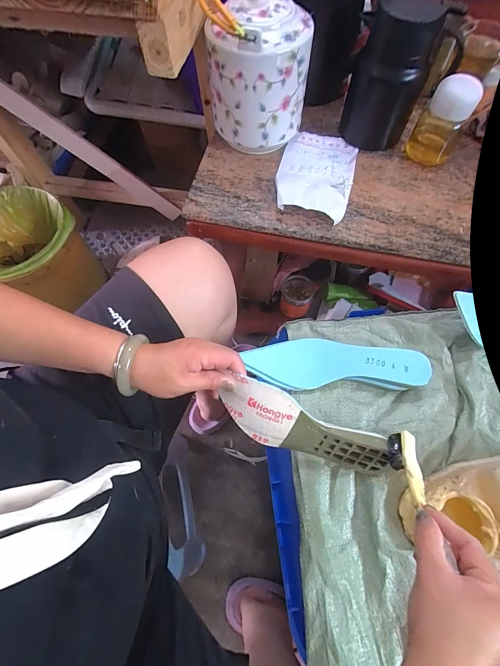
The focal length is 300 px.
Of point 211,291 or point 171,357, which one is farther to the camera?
point 211,291

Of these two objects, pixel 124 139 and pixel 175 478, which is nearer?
pixel 175 478

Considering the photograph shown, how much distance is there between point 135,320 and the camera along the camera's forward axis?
0.405 meters

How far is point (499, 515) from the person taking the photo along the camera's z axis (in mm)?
329

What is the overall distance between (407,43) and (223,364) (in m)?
0.504

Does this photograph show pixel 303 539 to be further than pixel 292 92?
No

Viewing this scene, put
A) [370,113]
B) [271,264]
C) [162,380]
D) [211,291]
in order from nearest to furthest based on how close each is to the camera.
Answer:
1. [162,380]
2. [211,291]
3. [370,113]
4. [271,264]

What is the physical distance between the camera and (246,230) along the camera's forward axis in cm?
48.9

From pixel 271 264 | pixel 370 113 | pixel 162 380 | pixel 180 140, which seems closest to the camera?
pixel 162 380

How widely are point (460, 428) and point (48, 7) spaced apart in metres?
0.725

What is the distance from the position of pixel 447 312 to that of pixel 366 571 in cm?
37.8

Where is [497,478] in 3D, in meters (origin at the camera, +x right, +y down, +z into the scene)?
(0.276, 0.162, 0.337)

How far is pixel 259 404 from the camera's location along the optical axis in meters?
0.340

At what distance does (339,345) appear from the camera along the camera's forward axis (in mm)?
453

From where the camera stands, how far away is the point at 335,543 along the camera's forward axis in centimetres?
35.5

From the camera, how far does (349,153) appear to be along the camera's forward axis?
53.7cm

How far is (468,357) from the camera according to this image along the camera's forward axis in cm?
43.8

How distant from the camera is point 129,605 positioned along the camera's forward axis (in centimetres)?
26.5

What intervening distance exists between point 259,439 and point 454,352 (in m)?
0.322

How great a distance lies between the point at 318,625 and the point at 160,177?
138.8cm

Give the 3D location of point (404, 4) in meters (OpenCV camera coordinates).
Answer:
(0.212, -0.452, 0.416)

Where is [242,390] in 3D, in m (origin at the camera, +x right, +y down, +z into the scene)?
(-0.008, 0.065, 0.342)

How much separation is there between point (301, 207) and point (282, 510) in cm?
49.5
